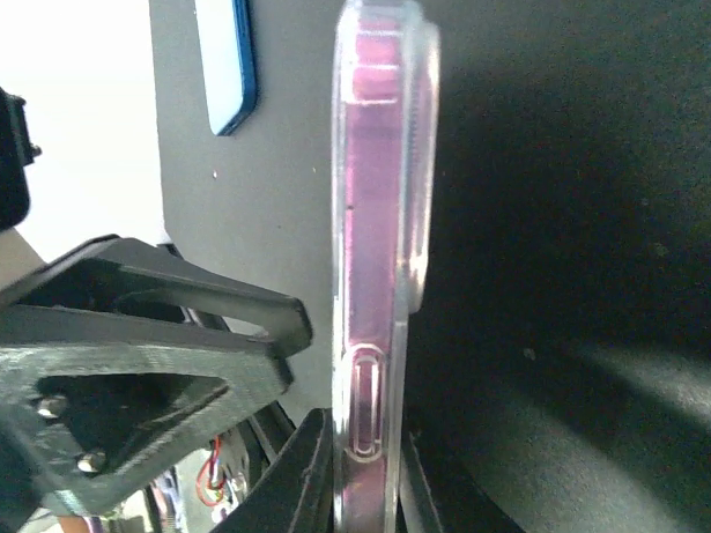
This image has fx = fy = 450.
- How far away from the viewer does the point at 473,226 sit?
- 4.4 inches
- Depth of the point at 689,78 from the viewer?
- 2.7 inches
- Say whether the point at 295,457 sits closer to the lens than the point at 84,246 does.
- Yep
- What's the camera depth reading for the point at 509,204?
- 4.0 inches
- What's the depth of the point at 587,21 in this frame?
- 3.2 inches
